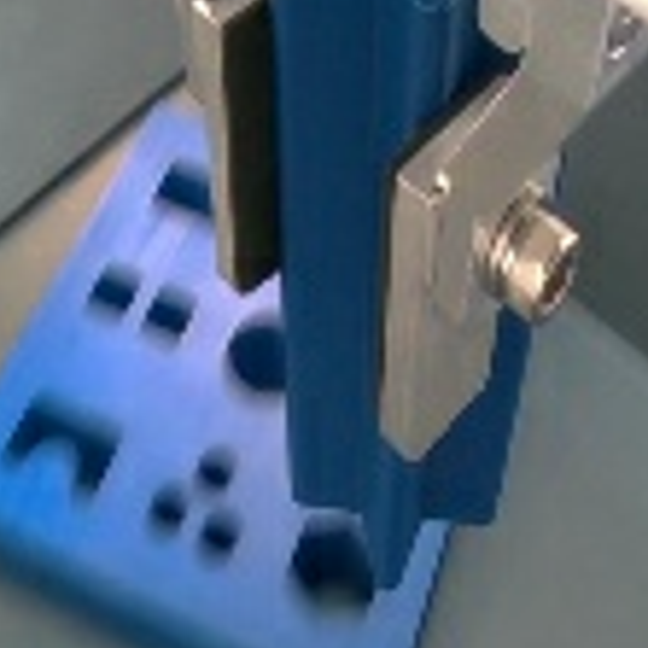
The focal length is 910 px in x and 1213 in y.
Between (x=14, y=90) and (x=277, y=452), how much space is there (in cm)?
27.6

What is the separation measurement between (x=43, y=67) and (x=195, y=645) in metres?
0.328

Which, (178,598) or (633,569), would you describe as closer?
(178,598)

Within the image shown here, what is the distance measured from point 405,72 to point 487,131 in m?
0.017

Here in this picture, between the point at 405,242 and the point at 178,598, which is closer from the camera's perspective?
the point at 405,242

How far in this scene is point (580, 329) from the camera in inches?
21.44

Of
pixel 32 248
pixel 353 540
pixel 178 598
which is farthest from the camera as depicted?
pixel 32 248

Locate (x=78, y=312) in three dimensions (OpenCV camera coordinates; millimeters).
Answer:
(-127, -4, 475)

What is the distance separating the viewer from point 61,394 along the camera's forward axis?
44.9cm

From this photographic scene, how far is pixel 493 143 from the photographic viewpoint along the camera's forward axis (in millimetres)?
108

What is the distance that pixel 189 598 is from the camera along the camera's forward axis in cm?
39.3

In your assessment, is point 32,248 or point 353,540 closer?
point 353,540

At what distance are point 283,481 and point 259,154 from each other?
0.964ft

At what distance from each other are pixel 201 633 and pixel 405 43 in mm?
302

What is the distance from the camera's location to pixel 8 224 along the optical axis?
57.4 cm

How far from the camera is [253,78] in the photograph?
0.136 meters

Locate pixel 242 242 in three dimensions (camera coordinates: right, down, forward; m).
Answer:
(-0.013, -0.009, 0.147)

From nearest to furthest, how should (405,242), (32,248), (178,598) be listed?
1. (405,242)
2. (178,598)
3. (32,248)

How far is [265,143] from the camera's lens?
0.142 meters

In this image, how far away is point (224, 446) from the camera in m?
0.435

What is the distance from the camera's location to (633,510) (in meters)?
0.483

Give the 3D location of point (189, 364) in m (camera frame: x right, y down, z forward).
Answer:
(-0.068, 0.016, 0.460)

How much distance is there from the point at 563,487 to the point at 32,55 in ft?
1.255
